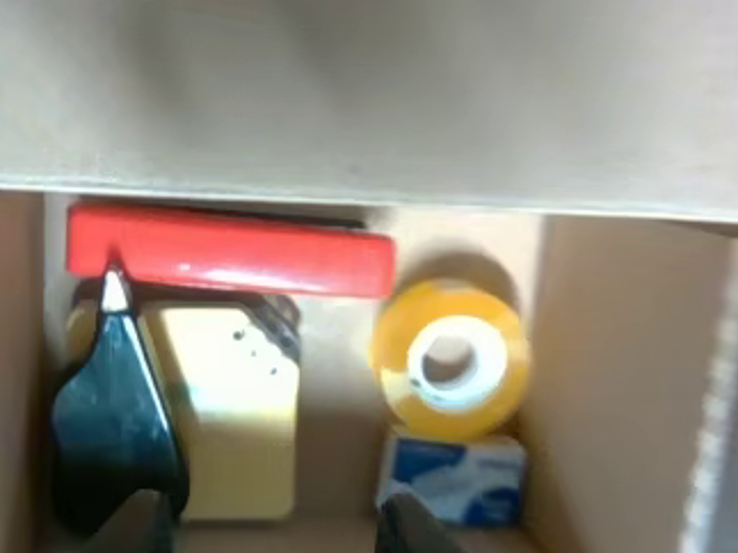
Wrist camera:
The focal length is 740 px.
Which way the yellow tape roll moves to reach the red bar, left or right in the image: left.
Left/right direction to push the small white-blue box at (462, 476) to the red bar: left.
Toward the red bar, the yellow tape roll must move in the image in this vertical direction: up.
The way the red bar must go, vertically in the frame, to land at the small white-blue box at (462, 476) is down.
